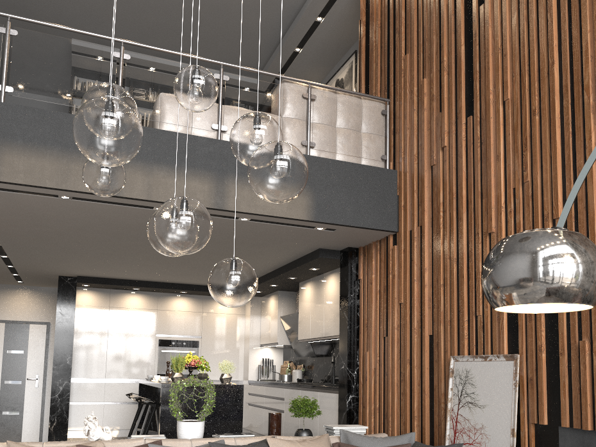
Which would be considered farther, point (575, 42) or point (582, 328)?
point (575, 42)

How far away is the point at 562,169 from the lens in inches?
143

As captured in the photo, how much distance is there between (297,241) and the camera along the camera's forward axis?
5852 millimetres

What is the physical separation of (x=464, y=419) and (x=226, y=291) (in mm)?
2407

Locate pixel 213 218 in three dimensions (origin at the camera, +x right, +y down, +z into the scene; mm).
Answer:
(-749, -38, 5058)

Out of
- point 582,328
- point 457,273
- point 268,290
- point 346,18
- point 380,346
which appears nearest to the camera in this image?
point 582,328

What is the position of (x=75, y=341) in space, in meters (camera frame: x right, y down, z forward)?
(-3.41, 1.79, 8.40)

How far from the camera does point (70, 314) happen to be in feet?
26.8

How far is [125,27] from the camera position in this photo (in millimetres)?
8204

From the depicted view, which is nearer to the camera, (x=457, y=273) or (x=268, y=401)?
(x=457, y=273)

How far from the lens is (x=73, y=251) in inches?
259

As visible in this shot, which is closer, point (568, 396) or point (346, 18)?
point (568, 396)

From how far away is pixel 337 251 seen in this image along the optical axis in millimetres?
6196

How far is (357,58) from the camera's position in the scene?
312 inches

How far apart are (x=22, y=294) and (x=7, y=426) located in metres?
2.16

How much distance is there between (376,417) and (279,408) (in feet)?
8.31

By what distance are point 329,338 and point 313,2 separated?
4.06m

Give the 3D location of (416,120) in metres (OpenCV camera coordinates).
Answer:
(1.08, -0.93, 5.35)

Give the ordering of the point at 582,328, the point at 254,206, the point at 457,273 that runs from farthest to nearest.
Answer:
the point at 254,206, the point at 457,273, the point at 582,328

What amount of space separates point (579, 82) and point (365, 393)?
3.32 meters

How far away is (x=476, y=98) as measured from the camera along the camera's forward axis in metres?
4.55

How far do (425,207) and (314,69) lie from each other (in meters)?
4.39

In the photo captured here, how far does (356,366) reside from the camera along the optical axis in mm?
5742
